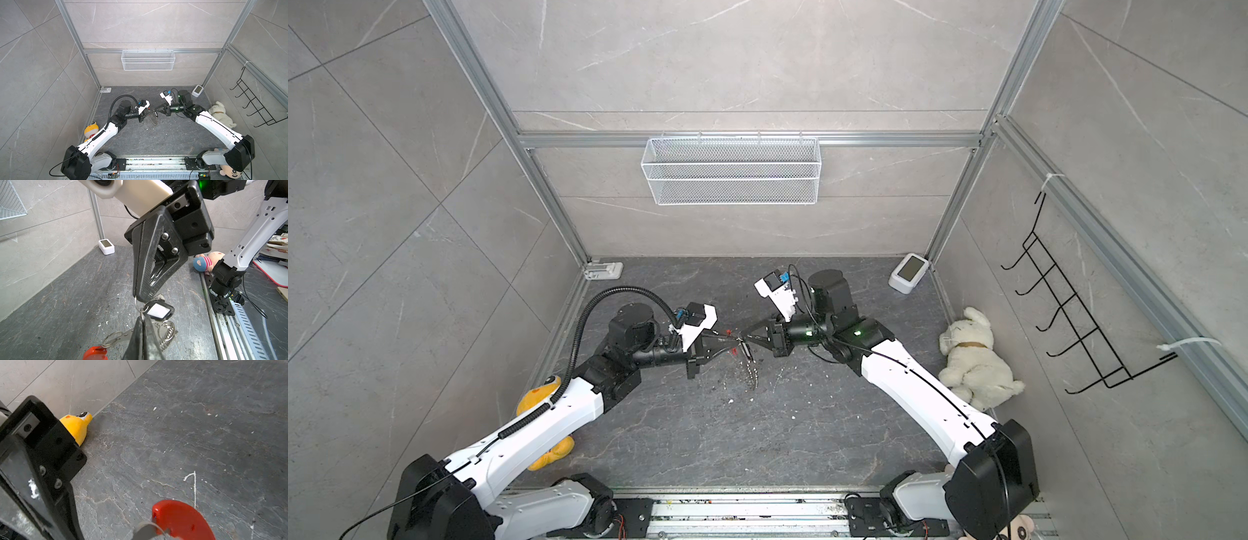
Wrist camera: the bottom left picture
Query: Distance of the spot at pixel (12, 446) from the lens (inches)? Leave out the unit.
Result: 5.1
Query: Distance of the spot at pixel (206, 371) from the lens (inches)? Leave out the unit.
Result: 22.3
Query: Distance of the spot at pixel (195, 485) from the lens (inches)? Leave out the unit.
Result: 16.3
Query: Distance of the spot at pixel (41, 395) from the lens (inches)? Leave out the unit.
Result: 24.2
Query: Distance of the spot at pixel (109, 428) from the lens (inches)? Leave out the unit.
Result: 23.5
Query: Distance of the spot at pixel (81, 361) from the lens (inches)? Leave out the unit.
Result: 25.0
Query: Tell me the distance between the spot at pixel (230, 417) and the spot at pixel (81, 361). (in inches) Leave out the unit.
Result: 16.9
Query: Is the spot at pixel (230, 417) less than 10 in away from where the picture was taken?
Result: No
